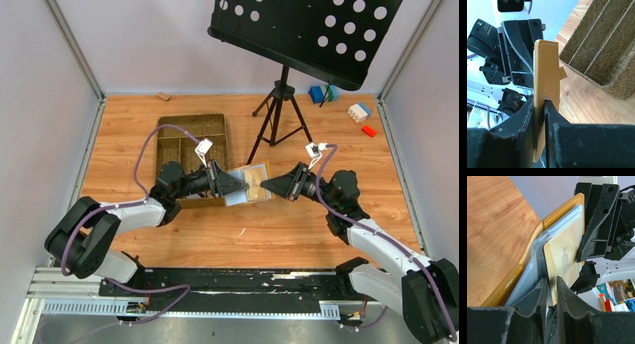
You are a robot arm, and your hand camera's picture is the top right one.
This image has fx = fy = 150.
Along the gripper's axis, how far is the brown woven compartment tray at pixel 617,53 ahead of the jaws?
19.6 cm
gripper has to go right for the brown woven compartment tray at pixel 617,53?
yep
